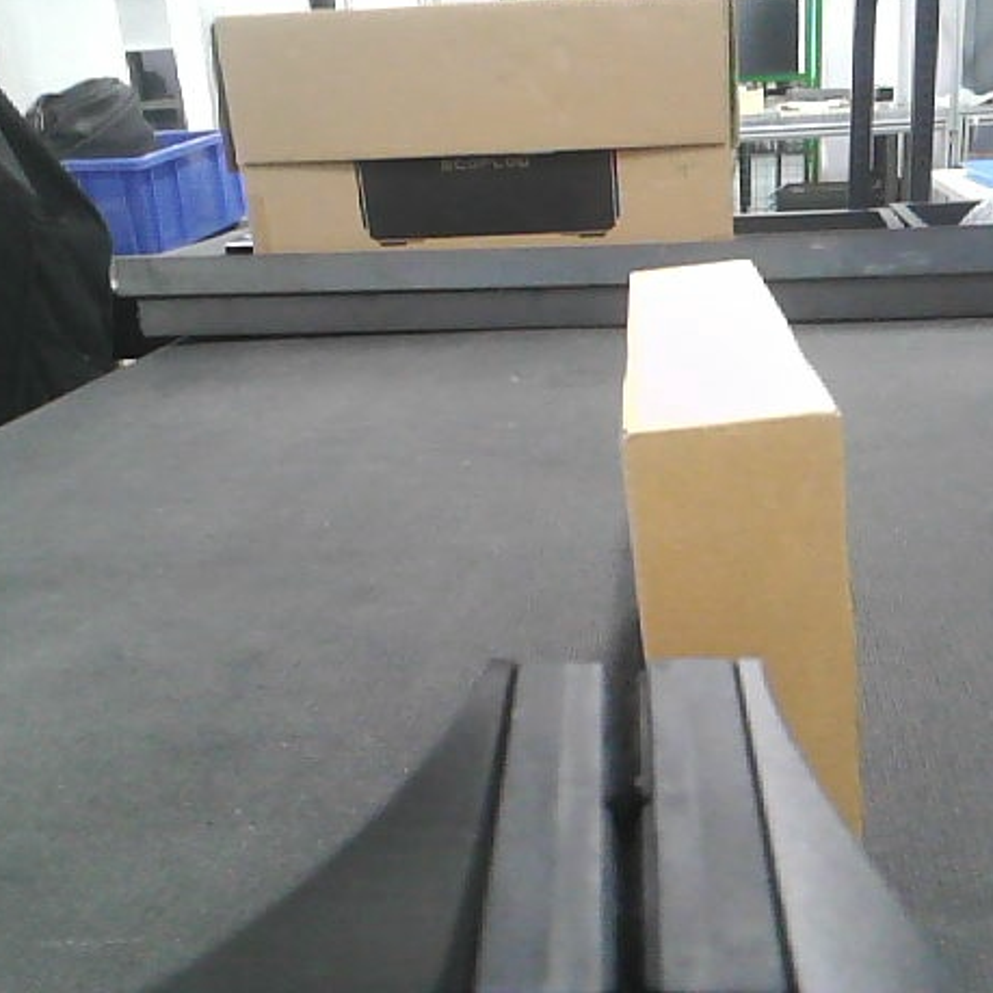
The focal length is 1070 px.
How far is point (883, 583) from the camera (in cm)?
50.6
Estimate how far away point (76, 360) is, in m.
1.086
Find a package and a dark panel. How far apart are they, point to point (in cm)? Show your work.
Package: pixel (736, 498), depth: about 24.5 cm
Dark panel: pixel (487, 197), depth: about 100.5 cm
Offset in the image plane: about 27.1 cm
Depth offset = 100.5 - 24.5 = 76.0 cm
Straight-line distance = sqrt(offset in the image plane^2 + depth offset^2) = sqrt(27.1^2 + 76.0^2) = 80.7 cm
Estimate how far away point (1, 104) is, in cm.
112.7
